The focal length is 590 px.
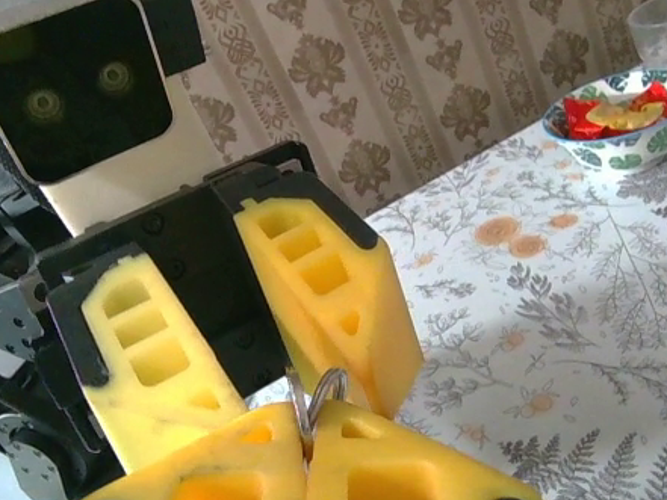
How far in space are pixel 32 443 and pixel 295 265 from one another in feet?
0.870

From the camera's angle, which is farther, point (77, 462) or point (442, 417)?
point (442, 417)

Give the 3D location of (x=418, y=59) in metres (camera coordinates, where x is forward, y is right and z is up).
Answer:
(0.684, 0.099, 0.223)

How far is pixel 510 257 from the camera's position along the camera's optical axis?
1.610 feet

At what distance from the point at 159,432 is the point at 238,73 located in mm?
578

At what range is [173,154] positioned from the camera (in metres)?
0.167

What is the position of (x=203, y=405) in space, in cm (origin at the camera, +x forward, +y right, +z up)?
(11.2, -2.5, -2.9)

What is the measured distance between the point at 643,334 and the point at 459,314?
12.7 cm

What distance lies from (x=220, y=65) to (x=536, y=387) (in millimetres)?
452

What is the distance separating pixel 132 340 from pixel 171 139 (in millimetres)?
62

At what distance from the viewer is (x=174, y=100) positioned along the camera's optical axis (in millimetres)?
159

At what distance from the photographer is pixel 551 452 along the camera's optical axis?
0.339 meters

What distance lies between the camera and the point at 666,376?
1.135ft

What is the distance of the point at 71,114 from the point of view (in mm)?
144

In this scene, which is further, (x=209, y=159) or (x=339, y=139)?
(x=339, y=139)

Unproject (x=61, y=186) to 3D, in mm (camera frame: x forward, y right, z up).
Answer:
(154, -73, 17)

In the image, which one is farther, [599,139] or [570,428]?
[599,139]

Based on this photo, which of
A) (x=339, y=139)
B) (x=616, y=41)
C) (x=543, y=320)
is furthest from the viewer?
(x=616, y=41)

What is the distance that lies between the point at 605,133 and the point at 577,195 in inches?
2.24

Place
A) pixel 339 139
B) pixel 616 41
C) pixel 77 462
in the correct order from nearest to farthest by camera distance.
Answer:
pixel 77 462, pixel 339 139, pixel 616 41

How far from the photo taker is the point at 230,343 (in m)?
0.180

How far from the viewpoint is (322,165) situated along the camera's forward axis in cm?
70.3

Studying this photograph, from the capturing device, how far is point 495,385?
39.2 cm
